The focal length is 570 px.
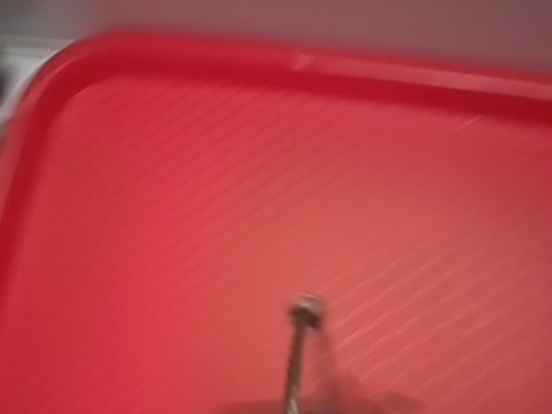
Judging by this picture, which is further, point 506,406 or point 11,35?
point 11,35

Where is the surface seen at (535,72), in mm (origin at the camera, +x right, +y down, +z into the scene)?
(119, -62, 263)

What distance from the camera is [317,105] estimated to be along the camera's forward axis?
28.7cm

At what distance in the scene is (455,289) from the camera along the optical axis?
0.820 feet

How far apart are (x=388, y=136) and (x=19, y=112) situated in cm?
19.6

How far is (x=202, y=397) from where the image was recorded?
25.4 cm

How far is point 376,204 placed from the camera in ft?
0.878

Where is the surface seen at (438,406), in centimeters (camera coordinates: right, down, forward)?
(7.0, 8.5, 23.6)

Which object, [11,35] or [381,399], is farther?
[11,35]

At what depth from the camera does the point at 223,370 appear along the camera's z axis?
0.256m

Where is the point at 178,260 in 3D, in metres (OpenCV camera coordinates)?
(-0.048, 0.026, 0.275)

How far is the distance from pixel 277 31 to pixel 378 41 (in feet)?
0.170

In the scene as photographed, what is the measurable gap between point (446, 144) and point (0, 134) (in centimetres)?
24.9

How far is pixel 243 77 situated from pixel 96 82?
0.083 metres

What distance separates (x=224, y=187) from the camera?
28.2cm

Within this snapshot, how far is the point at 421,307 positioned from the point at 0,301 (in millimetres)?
211

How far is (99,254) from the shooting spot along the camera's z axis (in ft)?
0.929

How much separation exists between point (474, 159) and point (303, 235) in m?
0.087

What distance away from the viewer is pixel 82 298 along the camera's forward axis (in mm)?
277

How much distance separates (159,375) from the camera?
26.0 centimetres
